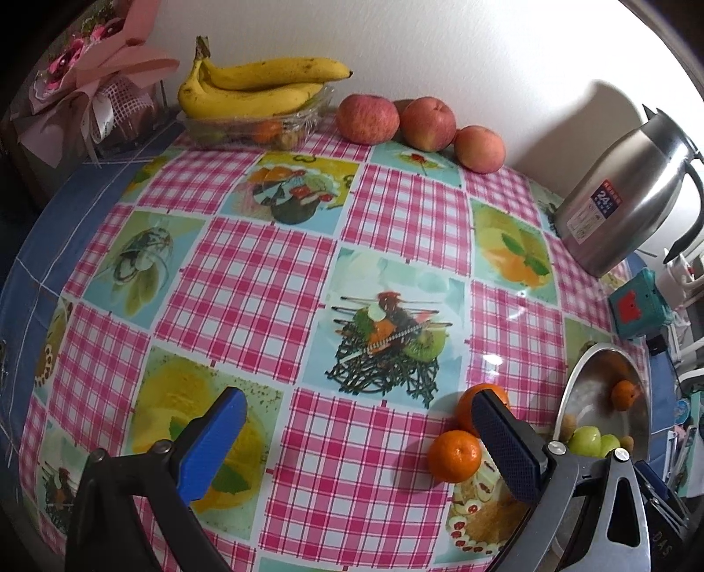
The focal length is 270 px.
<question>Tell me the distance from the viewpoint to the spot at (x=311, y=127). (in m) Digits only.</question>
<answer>0.274</answer>
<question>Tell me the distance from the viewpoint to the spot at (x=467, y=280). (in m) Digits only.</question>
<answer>0.232</answer>
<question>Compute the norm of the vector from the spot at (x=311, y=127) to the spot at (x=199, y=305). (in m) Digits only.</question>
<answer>0.247</answer>
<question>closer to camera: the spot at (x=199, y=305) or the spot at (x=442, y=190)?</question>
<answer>spot at (x=199, y=305)</answer>
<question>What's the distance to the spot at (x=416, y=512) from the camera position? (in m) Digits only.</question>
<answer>0.148</answer>
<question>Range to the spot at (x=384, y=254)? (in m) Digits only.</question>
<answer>0.229</answer>
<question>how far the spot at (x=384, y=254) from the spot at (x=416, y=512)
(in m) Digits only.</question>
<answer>0.208</answer>
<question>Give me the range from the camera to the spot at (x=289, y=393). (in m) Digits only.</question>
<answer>0.174</answer>
